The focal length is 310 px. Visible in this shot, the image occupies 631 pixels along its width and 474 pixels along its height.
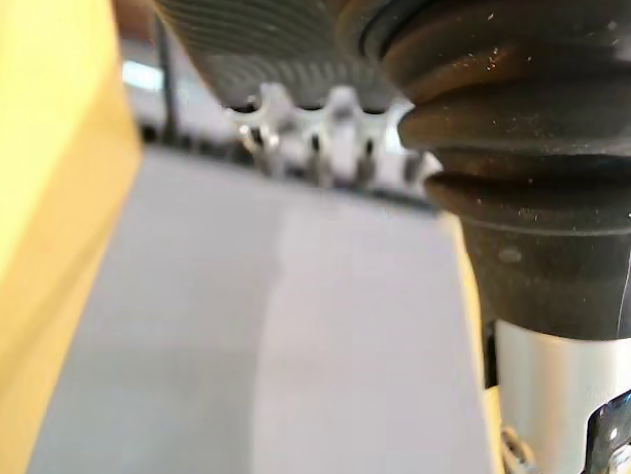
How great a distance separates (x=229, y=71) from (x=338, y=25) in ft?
0.127

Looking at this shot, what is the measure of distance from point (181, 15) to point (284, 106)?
0.177 feet

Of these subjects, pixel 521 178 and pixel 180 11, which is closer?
pixel 521 178

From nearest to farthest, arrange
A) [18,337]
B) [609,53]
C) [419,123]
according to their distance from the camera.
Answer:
[609,53] < [419,123] < [18,337]

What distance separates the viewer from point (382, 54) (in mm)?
71

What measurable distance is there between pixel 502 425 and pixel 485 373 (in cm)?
2.2

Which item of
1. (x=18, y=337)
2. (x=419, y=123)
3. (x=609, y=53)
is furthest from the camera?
(x=18, y=337)

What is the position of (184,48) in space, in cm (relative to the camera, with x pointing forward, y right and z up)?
(8.8, -3.5, 5.1)

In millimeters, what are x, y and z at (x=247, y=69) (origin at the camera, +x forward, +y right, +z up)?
(94, -20, 49)

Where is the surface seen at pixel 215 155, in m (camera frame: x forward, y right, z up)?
(0.533, -0.166, 0.136)

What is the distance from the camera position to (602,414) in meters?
0.057

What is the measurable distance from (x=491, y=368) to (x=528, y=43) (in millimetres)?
75

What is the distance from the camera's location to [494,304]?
0.206ft

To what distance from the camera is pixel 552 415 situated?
0.059 meters

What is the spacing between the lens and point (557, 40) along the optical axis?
0.046 meters

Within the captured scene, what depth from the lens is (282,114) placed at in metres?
0.132

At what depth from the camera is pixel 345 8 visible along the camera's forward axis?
0.210 ft

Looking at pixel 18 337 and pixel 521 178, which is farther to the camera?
pixel 18 337

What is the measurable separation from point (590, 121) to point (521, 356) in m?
0.043

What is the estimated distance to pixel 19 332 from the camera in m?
0.290

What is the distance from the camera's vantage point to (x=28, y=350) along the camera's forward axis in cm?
30.9

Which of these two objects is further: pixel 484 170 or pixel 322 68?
pixel 322 68
